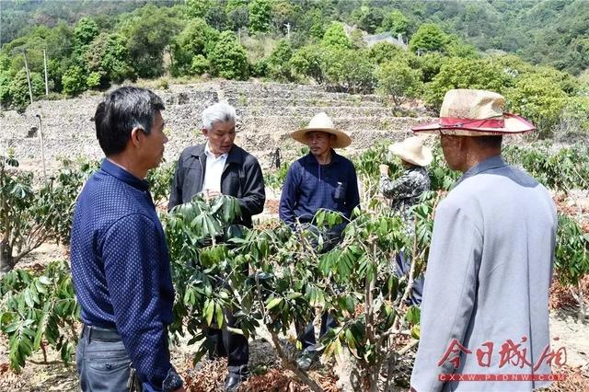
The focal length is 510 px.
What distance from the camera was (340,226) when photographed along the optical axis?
137 inches

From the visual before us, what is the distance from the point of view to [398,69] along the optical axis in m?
34.0

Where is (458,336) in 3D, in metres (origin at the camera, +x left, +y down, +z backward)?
(-0.48, 0.41, -1.48)

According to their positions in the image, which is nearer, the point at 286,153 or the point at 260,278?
the point at 260,278

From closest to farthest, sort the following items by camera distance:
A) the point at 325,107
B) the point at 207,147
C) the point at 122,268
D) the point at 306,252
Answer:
the point at 122,268, the point at 306,252, the point at 207,147, the point at 325,107

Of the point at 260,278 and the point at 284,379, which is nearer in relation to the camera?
the point at 260,278

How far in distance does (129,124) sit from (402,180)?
2.86 metres

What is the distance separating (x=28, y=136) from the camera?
28906 millimetres

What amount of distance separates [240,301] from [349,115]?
1052 inches

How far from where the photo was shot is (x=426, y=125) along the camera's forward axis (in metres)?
1.84

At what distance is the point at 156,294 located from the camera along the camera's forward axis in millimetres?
1555

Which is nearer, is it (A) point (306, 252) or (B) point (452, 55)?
(A) point (306, 252)

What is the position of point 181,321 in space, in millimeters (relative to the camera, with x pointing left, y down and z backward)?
(498, 555, -2242)

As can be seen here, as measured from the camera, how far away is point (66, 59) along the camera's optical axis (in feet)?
134

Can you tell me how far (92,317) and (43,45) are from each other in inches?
1974

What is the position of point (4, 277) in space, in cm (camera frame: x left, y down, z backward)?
(147, 41, -256)

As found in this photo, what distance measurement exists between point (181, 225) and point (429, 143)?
858 inches

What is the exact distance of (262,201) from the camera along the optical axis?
10.2 feet

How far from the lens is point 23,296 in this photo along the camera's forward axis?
85.6 inches

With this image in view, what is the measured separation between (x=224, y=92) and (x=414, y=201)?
25997mm

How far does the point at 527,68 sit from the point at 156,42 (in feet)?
115

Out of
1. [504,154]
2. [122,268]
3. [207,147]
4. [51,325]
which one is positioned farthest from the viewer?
[504,154]

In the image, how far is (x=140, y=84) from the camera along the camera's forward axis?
35.7 metres
